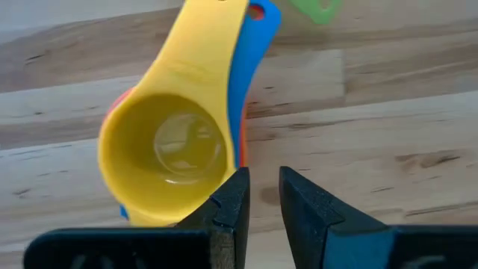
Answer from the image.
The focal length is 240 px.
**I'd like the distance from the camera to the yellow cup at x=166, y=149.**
I'd estimate 7 inches.

